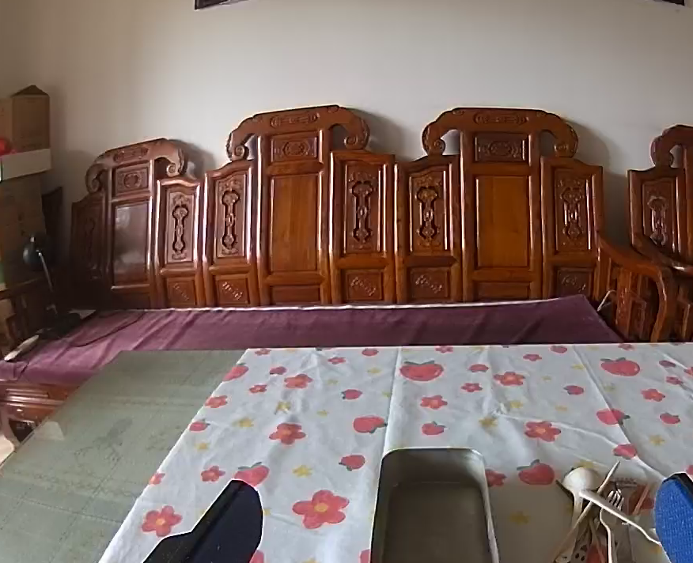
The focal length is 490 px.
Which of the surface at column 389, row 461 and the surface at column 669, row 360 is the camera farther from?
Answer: surface at column 669, row 360
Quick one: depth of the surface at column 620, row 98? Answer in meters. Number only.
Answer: 1.427
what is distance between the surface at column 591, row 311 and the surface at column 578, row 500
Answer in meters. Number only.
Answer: 1.016
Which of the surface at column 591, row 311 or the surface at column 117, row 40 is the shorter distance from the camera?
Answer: surface at column 591, row 311
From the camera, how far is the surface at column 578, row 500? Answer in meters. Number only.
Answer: 0.472
